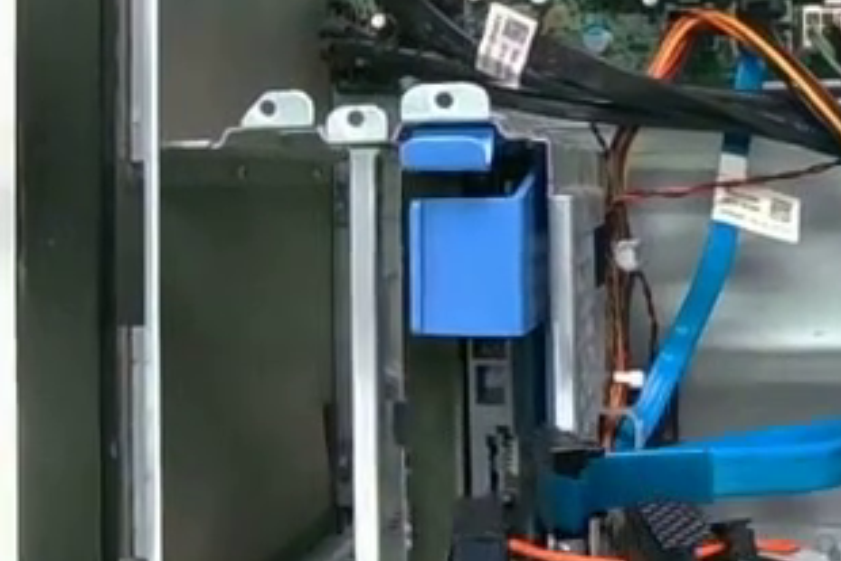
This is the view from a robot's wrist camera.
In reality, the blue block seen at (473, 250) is 2.5 cm wide.
